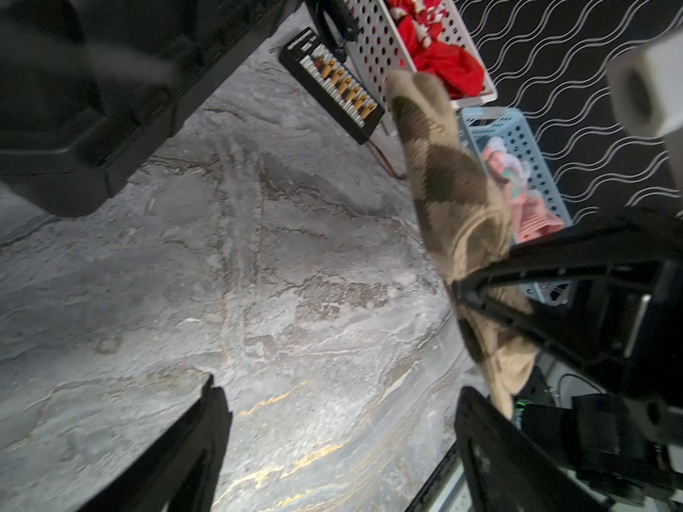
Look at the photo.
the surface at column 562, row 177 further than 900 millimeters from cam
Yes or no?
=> no
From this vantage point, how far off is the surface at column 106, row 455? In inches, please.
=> 7.5 inches
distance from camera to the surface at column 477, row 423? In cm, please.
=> 8.4 centimeters
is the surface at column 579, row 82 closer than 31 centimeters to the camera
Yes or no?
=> no
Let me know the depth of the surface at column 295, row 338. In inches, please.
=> 10.7 inches
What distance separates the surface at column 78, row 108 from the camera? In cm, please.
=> 12.2 centimeters
